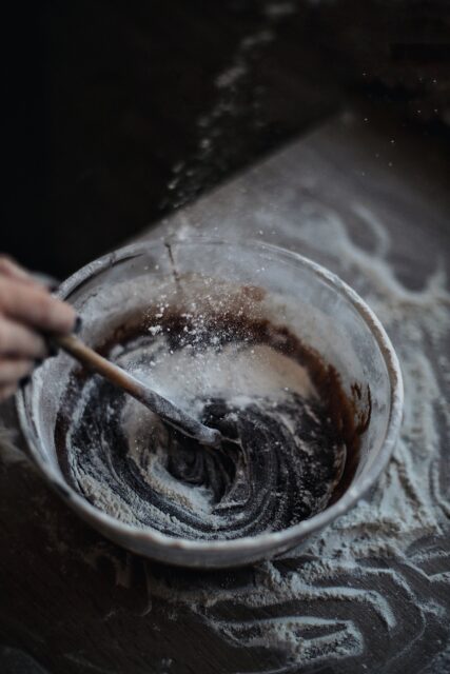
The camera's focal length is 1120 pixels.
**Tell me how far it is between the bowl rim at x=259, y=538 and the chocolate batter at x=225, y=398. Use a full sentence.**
Taking depth into account, the bowl rim at x=259, y=538 and the chocolate batter at x=225, y=398 are 174 millimetres apart.

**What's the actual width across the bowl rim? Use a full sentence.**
The real width of the bowl rim is roughly 219 millimetres.

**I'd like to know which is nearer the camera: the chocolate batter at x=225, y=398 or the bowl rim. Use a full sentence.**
Looking at the chocolate batter at x=225, y=398 and the bowl rim, what sits nearer the lens is the bowl rim.

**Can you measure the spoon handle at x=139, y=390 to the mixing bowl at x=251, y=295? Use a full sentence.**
The direct distance between the spoon handle at x=139, y=390 and the mixing bowl at x=251, y=295 works out to 140 millimetres.

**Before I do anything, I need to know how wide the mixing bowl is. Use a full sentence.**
To fit around the mixing bowl, the fingers should spread 252 millimetres.

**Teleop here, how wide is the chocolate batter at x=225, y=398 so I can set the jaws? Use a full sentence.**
The real width of the chocolate batter at x=225, y=398 is roughly 207 millimetres.

